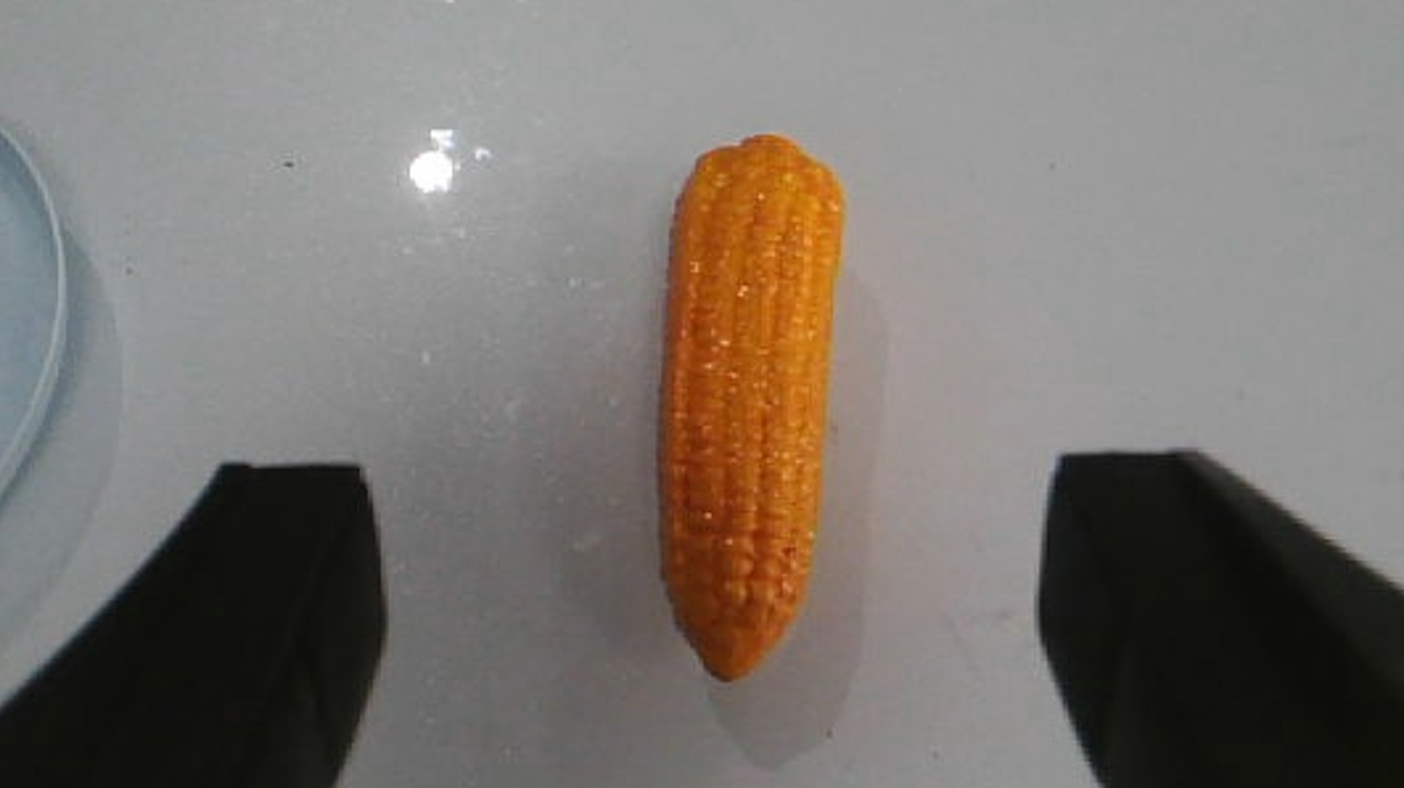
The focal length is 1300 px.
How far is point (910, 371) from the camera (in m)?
0.36
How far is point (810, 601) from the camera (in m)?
0.33
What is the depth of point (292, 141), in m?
0.41
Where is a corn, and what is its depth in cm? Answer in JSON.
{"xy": [757, 223], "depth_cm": 33.5}
